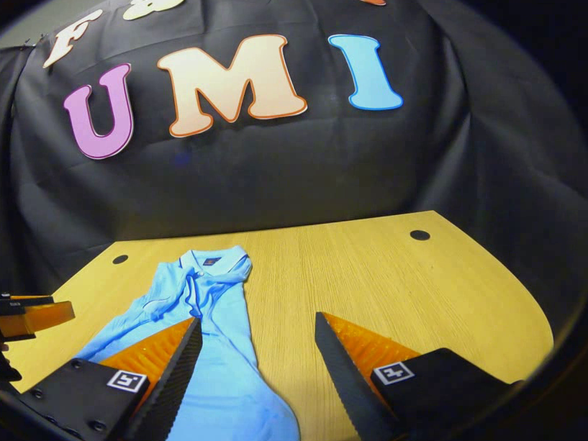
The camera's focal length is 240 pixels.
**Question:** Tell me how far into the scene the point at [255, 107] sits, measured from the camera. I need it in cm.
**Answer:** Approx. 50.2cm.

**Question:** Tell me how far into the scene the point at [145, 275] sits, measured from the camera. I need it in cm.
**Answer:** Approx. 45.3cm.

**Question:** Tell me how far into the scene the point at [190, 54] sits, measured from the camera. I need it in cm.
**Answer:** Approx. 40.5cm.

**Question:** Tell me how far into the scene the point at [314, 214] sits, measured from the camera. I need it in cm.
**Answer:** Approx. 63.9cm.

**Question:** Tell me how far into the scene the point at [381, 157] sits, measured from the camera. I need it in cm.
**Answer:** Approx. 58.0cm.

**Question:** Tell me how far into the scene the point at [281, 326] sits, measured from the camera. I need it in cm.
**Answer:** Approx. 31.6cm.

